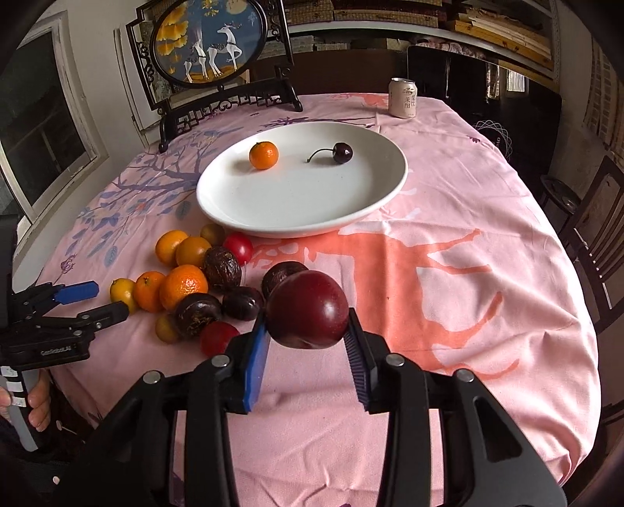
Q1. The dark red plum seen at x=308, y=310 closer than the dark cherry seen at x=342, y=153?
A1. yes

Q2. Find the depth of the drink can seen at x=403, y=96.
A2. 15.7 inches

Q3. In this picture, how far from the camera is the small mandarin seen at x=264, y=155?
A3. 11.5 inches

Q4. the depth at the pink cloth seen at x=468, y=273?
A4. 6.8 inches

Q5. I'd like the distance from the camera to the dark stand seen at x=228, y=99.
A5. 20.3 inches

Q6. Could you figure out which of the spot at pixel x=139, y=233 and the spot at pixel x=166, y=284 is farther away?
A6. the spot at pixel x=139, y=233

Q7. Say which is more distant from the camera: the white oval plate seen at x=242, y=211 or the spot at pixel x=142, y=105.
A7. the spot at pixel x=142, y=105

